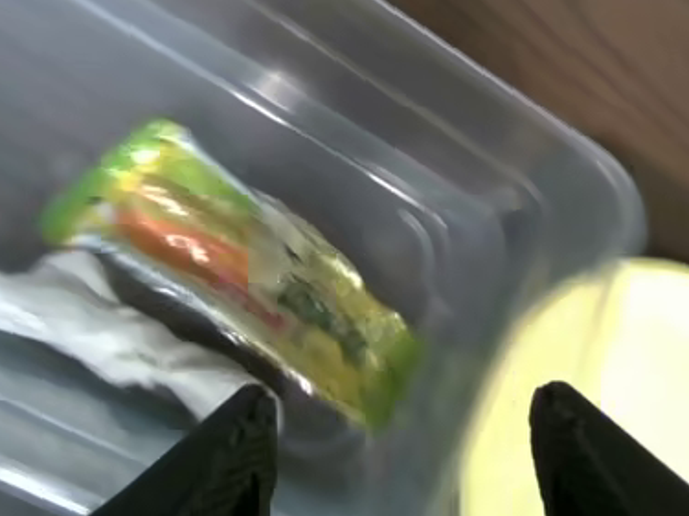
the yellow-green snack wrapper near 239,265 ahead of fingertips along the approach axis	113 millimetres.
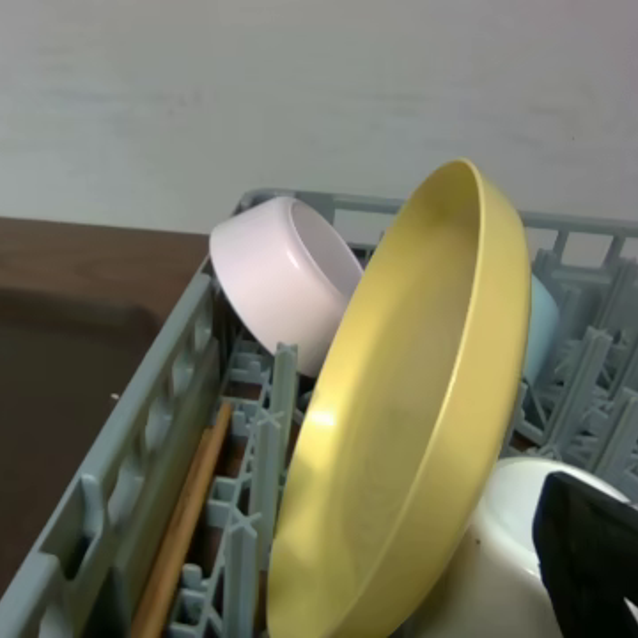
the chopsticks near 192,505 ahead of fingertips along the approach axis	142 millimetres.
